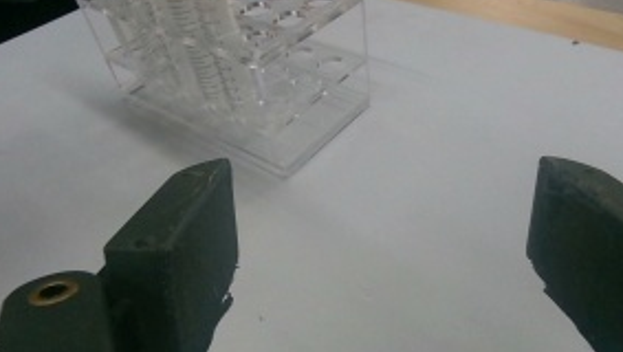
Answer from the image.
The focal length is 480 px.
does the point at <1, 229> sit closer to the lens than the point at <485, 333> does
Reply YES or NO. NO
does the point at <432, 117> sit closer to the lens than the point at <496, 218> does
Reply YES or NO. NO
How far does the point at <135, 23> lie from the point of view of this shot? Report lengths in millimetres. around 274 mm
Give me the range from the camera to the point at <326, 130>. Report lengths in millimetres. around 280 mm
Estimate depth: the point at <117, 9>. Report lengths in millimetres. around 280 mm
